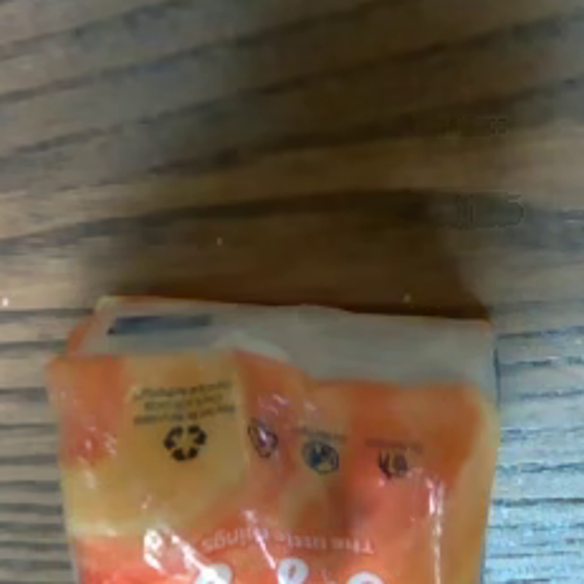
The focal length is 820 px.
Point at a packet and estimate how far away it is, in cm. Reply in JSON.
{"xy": [284, 428], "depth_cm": 10.4}
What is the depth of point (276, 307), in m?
0.111
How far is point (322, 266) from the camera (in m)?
0.108
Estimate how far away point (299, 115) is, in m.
0.100
